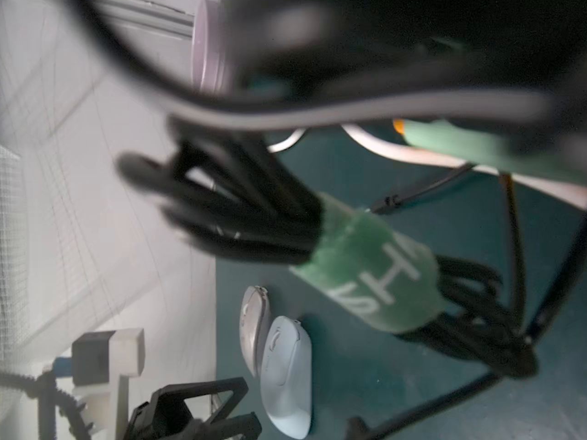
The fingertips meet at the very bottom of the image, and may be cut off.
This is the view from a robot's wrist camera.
Project the fingertip-to-white wireless mouse at (287, 346) vector onto the approach axis: how long is it? Use centimetres. Number only.
=> 14.8
What lateral correction lines the TCP up with the white wireless mouse at (287, 346)? Use centimetres. Number only. Count right as positive.
=> +1.3
